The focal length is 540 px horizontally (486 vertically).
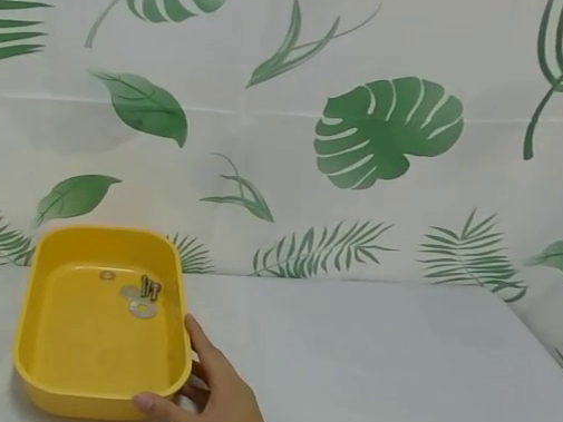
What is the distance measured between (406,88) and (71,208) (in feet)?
1.220

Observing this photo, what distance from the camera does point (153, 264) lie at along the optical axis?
2.042ft

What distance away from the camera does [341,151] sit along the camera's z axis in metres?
0.607

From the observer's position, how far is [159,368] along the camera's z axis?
1.835 feet

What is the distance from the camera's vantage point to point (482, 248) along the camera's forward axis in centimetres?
77.3

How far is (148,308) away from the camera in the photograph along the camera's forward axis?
62.3 cm

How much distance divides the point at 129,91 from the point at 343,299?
1.277ft

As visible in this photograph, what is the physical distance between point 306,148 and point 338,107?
0.188 ft

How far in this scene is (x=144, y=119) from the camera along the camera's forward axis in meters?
0.529

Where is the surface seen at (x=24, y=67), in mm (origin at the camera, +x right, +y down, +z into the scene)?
(-235, -152, 462)

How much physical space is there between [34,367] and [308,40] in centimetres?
43.2

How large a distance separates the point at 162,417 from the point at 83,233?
9.27 inches

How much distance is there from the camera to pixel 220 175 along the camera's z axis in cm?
59.8

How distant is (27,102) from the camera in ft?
1.599

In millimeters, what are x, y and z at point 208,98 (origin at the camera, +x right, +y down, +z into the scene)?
(-67, -122, 526)

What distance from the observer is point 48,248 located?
556 mm

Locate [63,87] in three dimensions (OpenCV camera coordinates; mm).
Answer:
(-204, -133, 486)
